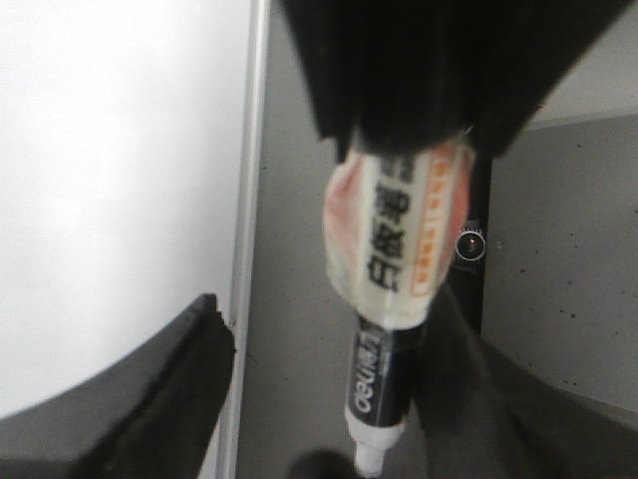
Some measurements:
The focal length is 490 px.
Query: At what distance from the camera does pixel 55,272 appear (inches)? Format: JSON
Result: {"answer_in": 10.4}
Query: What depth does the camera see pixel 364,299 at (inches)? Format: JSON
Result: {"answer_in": 3.9}
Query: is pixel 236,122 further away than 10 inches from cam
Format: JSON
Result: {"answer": true}
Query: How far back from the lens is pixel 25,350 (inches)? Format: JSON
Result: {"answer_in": 9.9}
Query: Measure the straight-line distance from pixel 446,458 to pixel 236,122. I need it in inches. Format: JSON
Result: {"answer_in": 11.9}
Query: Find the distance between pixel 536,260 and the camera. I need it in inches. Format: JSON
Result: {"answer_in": 26.0}
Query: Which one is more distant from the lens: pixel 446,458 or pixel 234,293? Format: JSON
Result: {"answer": "pixel 234,293"}
